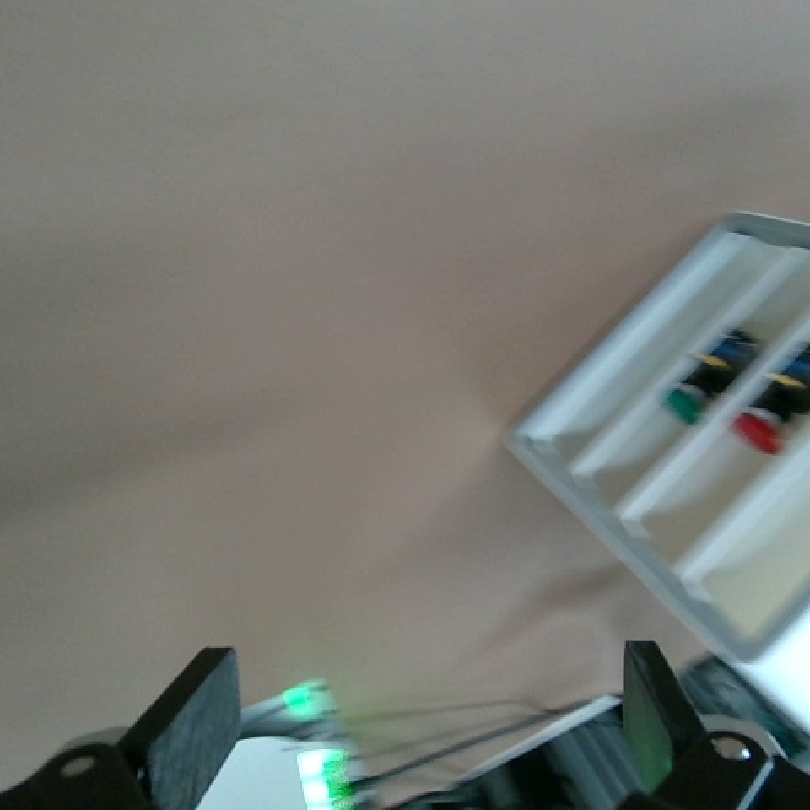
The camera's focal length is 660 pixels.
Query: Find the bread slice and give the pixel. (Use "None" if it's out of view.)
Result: None
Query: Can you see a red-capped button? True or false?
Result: true
